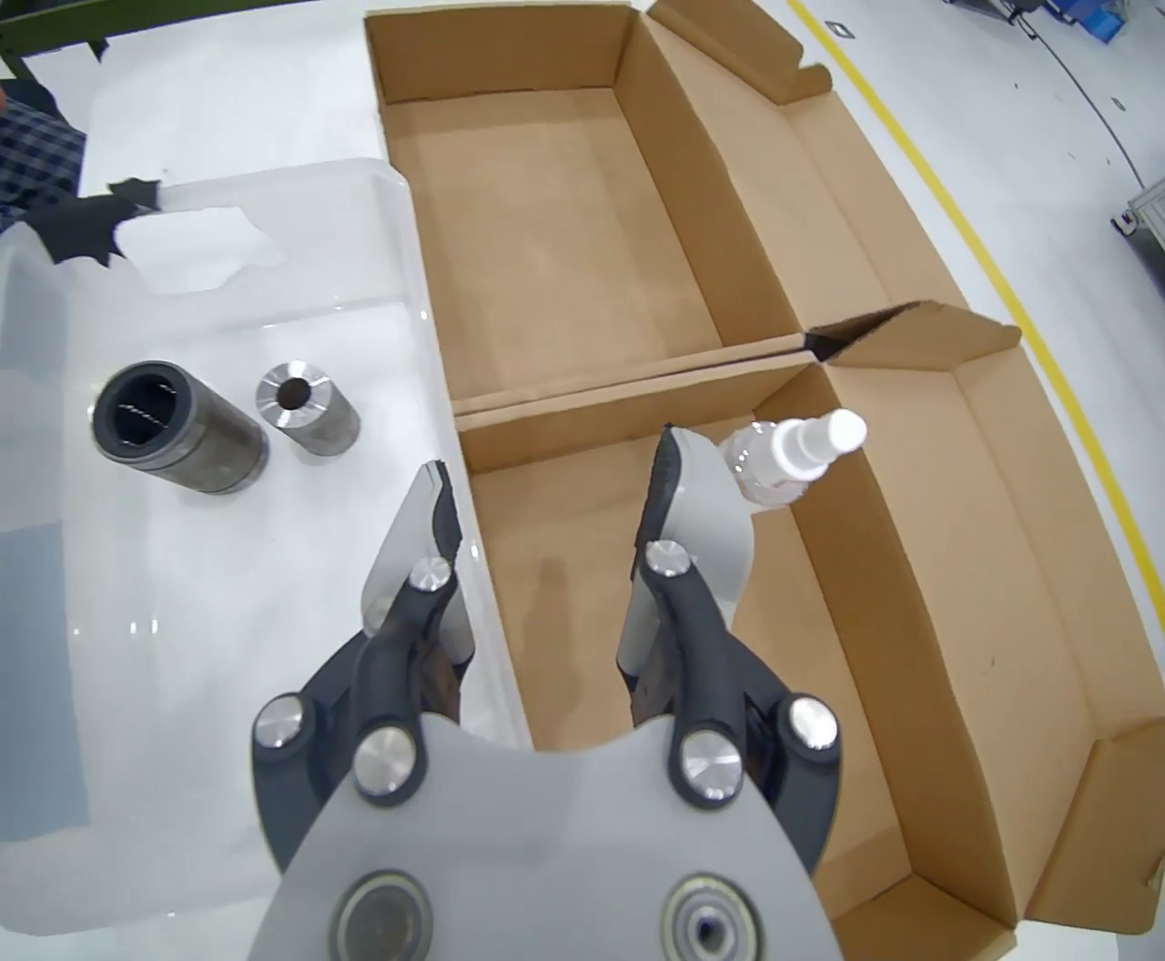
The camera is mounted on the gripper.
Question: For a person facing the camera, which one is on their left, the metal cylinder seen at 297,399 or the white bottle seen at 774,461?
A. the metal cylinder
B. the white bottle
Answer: B

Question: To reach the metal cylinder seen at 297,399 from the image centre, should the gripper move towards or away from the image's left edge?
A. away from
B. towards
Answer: B

